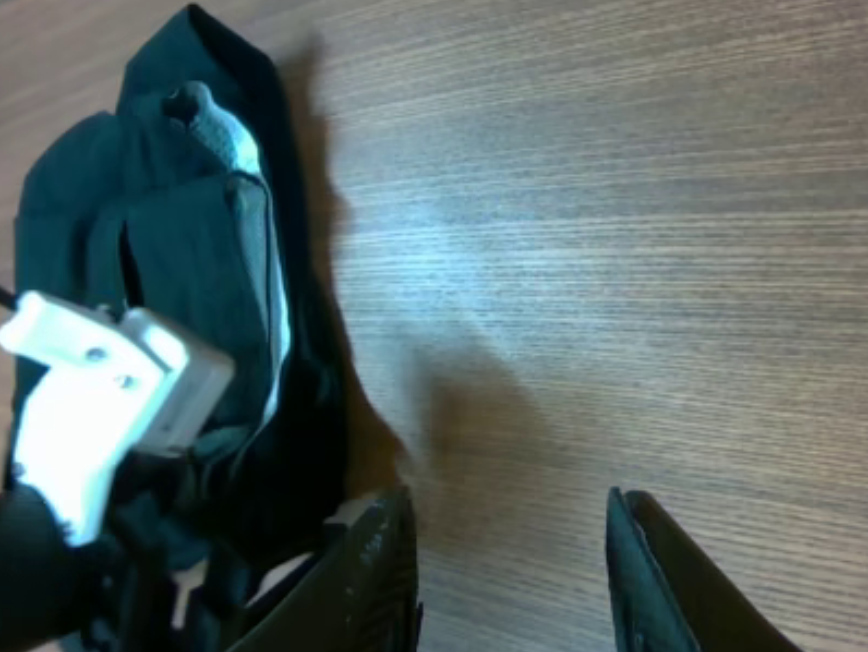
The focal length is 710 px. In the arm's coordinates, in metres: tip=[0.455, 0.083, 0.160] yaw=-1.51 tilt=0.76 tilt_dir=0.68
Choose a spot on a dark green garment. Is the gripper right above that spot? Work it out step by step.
Dark green garment: at (125, 223)
Where the gripper would land: (769, 439)
Offset right in the picture: about -0.338 m
Offset up in the picture: about 0.106 m
Picture right, in the arm's axes = (cos(yaw), sin(yaw)) = (cos(-1.51), sin(-1.51)) = (0.061, -0.998)
Picture up, in the arm's axes = (-sin(yaw), cos(yaw)) = (0.998, 0.061)
Move = offset right * picture right + offset up * picture up = -0.338 * (0.061, -0.998) + 0.106 * (0.998, 0.061) = (0.085, 0.344) m
Goal = tip + move = (0.455, 0.083) + (0.085, 0.344) = (0.540, 0.427) m
Distance to move = sqrt(0.085^2 + 0.344^2) = 0.354 m
Lined up (within 0.02 m)? 0.354 >= 0.02, so no
